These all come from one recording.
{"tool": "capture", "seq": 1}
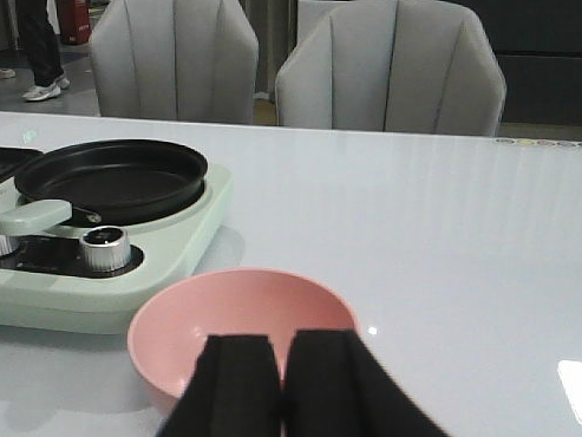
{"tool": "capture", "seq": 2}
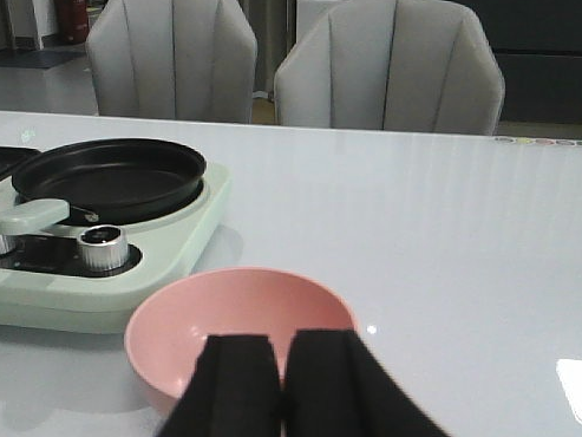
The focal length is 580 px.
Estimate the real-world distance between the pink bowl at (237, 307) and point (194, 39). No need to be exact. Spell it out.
One hundred forty-eight centimetres.
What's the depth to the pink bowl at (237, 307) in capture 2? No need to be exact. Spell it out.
Thirty-nine centimetres.
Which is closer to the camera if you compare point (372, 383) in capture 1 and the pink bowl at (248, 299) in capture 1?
Point (372, 383) in capture 1.
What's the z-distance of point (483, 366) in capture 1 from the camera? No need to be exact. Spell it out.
Forty centimetres.
